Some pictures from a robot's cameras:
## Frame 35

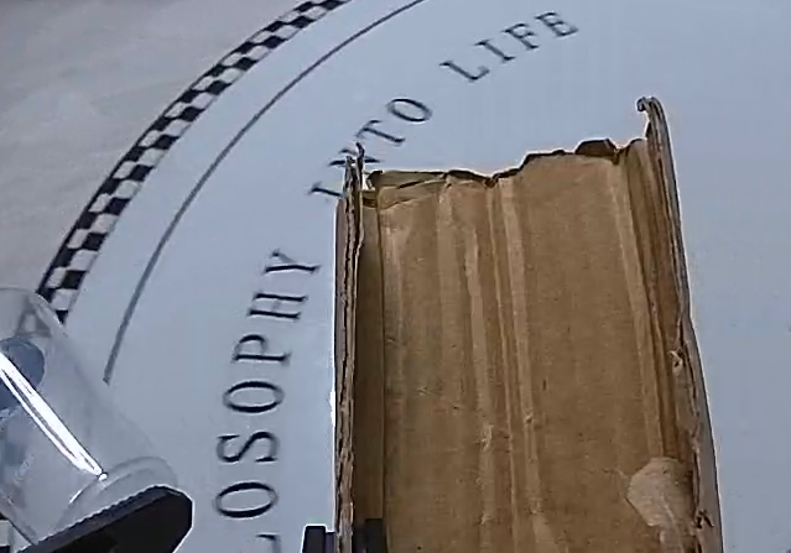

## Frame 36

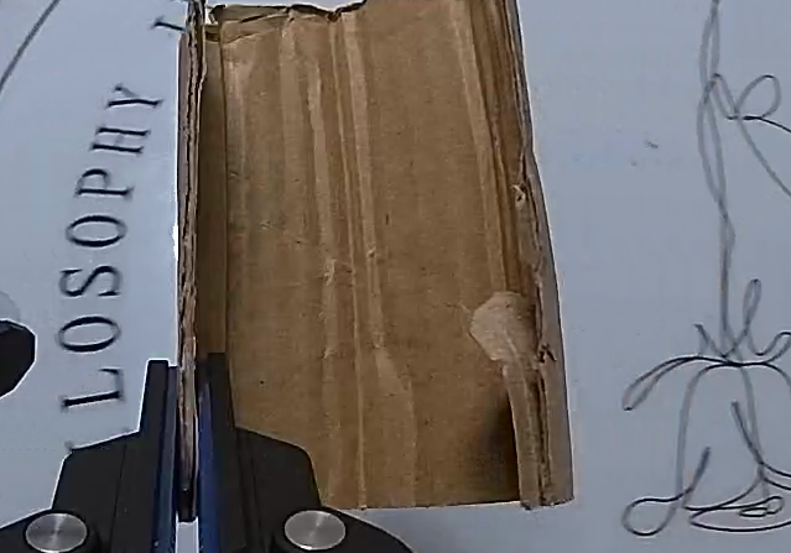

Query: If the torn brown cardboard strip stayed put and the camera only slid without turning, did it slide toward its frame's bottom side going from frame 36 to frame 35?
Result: no
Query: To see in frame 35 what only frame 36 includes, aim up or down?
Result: down
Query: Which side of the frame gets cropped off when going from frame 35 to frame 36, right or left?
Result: left
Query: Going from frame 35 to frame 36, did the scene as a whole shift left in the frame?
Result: yes
